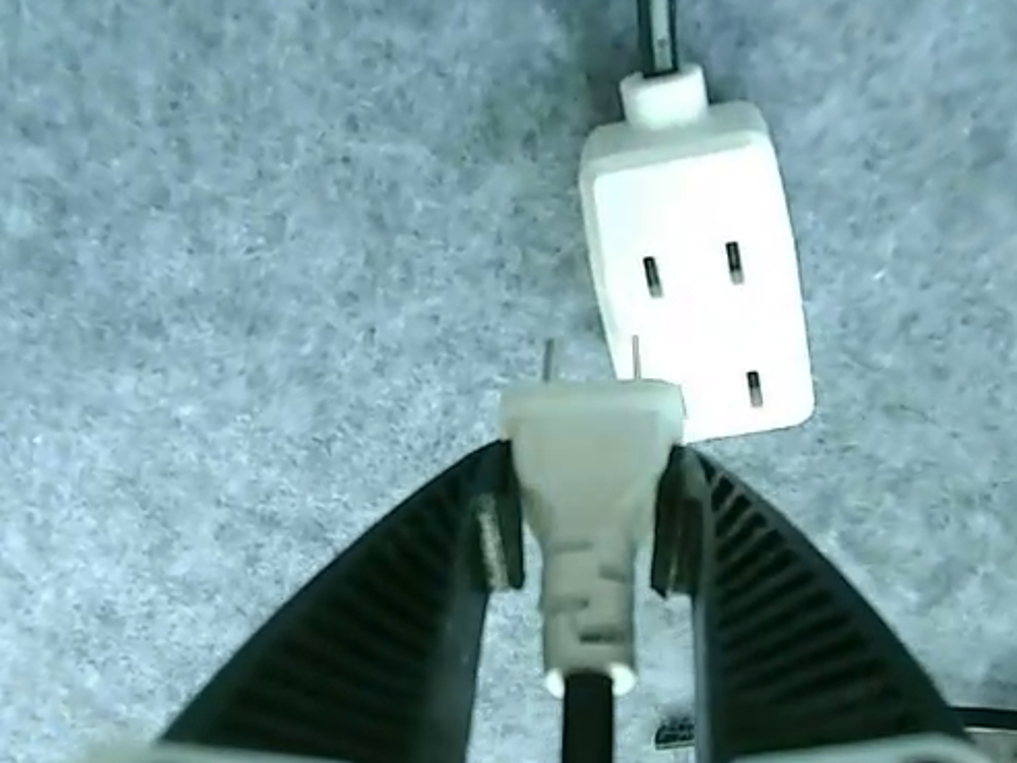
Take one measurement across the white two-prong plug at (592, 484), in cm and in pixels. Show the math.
Actual size ≈ 3.6 cm
Edge pixels: (592, 383), (592, 670)
Apparent size = 670 - 383 = 287 px
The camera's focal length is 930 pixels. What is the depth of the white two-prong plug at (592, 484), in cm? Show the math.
Distance = focal length · actual size / apparent size = 930 · 3.6 / 287 = 11.7 cm
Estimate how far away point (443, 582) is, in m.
0.099
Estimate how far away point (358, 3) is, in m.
0.143
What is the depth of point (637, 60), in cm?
14.2
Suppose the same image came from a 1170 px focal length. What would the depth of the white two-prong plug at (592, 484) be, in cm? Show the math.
Distance = focal length · actual size / apparent size = 1170 · 3.6 / 287 = 14.7 cm
